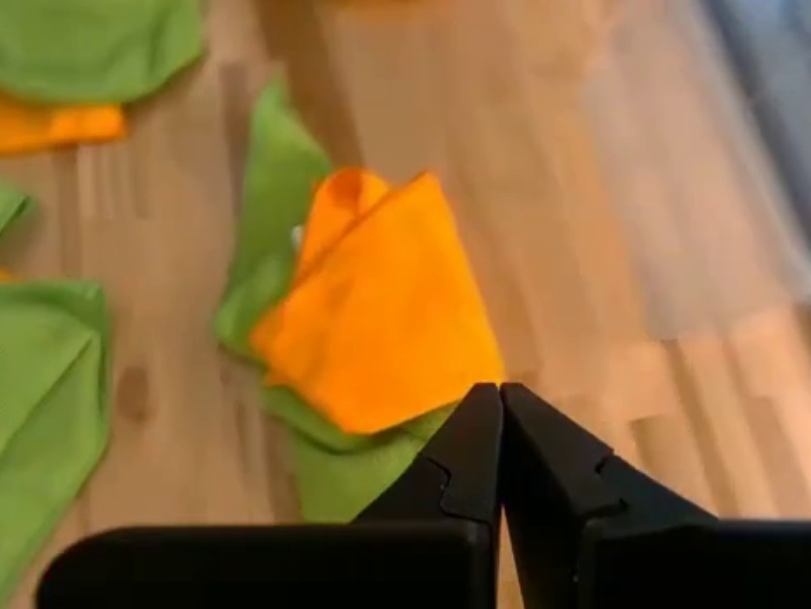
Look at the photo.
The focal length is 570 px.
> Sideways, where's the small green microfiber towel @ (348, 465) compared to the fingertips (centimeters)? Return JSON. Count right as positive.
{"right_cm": -6.3}
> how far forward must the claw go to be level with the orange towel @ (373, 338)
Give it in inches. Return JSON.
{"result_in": 6.9}
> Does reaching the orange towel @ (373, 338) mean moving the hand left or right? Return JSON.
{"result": "left"}
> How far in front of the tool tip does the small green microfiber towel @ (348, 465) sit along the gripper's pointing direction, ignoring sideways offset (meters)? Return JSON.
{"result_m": 0.144}
